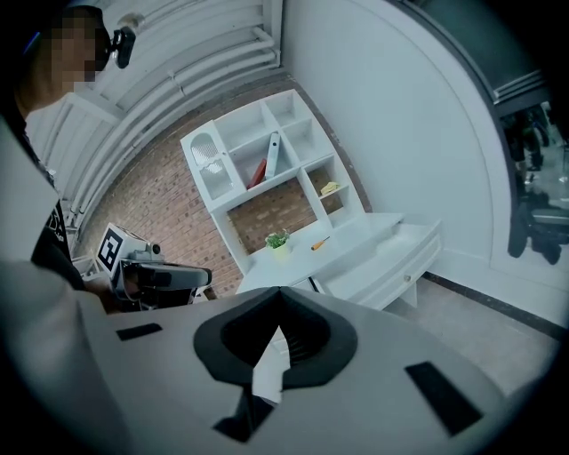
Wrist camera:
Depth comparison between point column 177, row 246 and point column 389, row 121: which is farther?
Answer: point column 177, row 246
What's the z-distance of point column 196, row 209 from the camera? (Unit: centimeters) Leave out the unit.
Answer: 114.3
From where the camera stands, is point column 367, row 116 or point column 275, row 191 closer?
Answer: point column 367, row 116
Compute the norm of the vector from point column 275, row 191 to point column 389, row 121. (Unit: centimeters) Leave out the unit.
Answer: 100.6
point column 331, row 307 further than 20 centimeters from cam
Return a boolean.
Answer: false
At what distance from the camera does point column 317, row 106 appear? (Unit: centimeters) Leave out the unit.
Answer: 111.5
